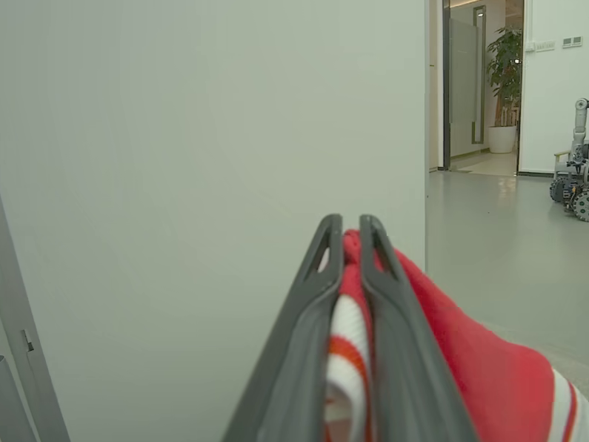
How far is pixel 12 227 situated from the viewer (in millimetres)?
511

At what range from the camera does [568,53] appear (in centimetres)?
272.4

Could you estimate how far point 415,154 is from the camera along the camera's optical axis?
1.01 metres

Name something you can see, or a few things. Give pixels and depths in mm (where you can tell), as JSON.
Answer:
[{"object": "pale wall", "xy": [198, 99], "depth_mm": 621}, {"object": "potted plant", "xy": [505, 62]}]

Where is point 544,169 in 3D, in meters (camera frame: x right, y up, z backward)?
(2.393, 0.492, -3.148)

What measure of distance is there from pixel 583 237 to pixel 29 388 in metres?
2.57

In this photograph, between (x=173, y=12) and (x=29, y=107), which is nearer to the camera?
(x=29, y=107)

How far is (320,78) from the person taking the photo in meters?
0.76

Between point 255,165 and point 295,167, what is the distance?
9.7 centimetres

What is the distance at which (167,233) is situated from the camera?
2.078ft

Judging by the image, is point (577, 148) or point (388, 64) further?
point (577, 148)

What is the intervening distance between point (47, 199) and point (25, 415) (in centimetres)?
31.7

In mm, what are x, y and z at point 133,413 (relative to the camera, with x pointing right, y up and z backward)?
(-273, -330, -658)

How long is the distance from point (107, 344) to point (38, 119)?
350 millimetres

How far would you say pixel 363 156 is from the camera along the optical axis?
881 mm

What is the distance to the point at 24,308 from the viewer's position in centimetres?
53.8

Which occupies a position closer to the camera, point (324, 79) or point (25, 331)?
point (25, 331)

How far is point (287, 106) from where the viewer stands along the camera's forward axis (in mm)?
728
